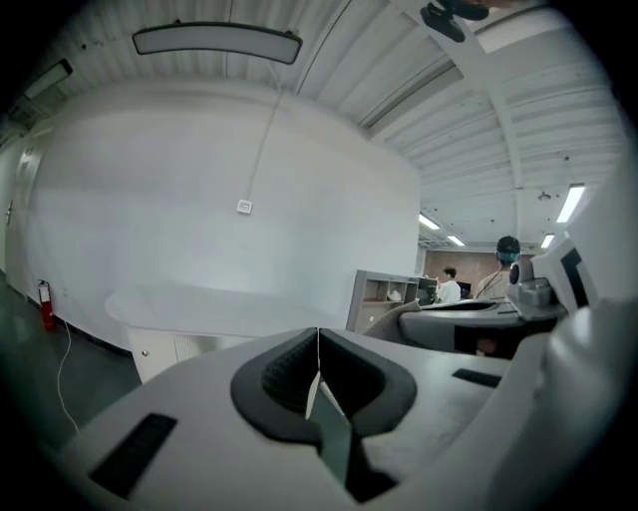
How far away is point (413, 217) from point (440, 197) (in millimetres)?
982

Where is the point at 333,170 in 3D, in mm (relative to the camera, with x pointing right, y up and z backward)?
(138, 768, -1244)

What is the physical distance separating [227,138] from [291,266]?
110.3cm

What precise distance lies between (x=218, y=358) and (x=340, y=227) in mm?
1273

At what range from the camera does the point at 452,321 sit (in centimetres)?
7.8

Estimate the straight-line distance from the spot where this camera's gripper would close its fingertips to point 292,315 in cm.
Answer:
110.6

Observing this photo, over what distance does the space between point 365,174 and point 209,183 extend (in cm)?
139.1

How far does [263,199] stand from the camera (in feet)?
3.283

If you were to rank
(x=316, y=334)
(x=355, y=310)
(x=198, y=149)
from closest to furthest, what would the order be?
(x=316, y=334)
(x=198, y=149)
(x=355, y=310)

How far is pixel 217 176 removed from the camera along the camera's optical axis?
2.804 feet

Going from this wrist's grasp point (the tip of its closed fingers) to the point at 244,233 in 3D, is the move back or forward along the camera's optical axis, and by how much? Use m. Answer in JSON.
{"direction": "forward", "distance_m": 0.842}

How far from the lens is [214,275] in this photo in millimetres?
873

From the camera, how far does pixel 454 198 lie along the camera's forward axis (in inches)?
75.45

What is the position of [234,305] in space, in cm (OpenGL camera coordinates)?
(-57.1, -34.6, -92.9)

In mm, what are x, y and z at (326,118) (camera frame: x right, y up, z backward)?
(86, 1402, -1222)

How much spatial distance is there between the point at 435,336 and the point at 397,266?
1.740m

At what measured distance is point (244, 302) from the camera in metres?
0.958

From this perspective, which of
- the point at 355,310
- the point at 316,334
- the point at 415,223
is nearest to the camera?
the point at 316,334

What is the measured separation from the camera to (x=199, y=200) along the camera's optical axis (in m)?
0.814

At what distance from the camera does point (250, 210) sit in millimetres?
966

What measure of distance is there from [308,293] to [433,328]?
1114mm

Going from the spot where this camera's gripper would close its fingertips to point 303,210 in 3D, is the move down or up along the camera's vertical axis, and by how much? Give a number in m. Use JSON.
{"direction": "up", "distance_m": 0.404}

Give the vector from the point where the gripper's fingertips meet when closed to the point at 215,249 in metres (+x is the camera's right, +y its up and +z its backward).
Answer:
(-0.675, 0.096, -0.764)

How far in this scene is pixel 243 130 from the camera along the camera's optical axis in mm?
903

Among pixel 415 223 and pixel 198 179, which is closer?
pixel 198 179

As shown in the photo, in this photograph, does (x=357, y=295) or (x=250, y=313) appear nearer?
(x=250, y=313)

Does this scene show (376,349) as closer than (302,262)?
Yes
